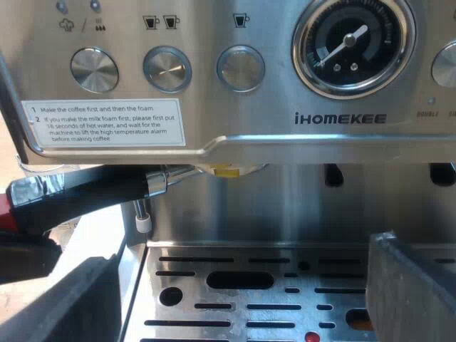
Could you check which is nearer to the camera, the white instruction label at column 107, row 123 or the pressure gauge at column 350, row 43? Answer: pressure gauge
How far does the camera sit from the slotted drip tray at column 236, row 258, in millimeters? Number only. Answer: 386
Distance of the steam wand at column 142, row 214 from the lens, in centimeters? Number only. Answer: 37.6
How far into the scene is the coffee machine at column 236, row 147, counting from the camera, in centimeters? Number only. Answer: 20.4
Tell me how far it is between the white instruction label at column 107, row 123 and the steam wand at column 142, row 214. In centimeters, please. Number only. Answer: 18.7
